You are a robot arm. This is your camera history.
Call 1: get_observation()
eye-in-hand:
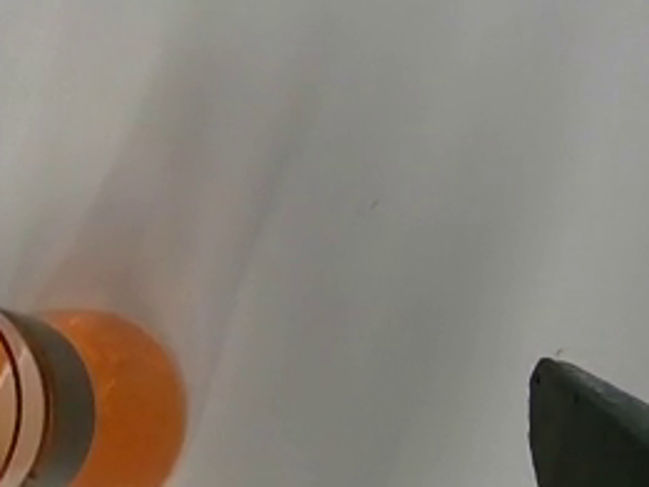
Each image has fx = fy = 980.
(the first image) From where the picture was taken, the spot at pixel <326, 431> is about 368 mm away.
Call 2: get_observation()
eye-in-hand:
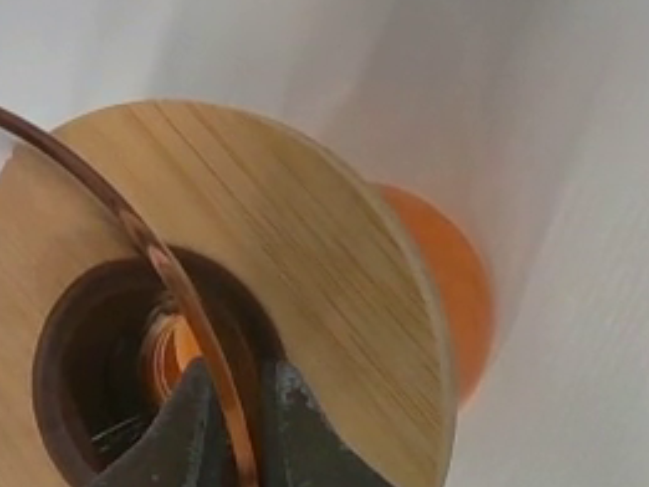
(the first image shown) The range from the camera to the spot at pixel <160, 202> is 398 mm.
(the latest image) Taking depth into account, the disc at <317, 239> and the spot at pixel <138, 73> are 185 mm apart.
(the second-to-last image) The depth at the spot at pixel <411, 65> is 393 mm.
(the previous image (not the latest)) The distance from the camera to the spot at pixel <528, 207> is 374 mm.
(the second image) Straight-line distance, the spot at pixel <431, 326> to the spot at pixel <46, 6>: 241 mm.
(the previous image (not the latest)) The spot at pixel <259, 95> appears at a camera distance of 400 mm.
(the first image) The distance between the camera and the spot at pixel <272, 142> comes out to 395 mm.
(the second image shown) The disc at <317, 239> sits 186 mm from the camera.
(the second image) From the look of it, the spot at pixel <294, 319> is 186 mm from the camera.
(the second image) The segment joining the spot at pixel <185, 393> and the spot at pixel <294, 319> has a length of 64 mm.
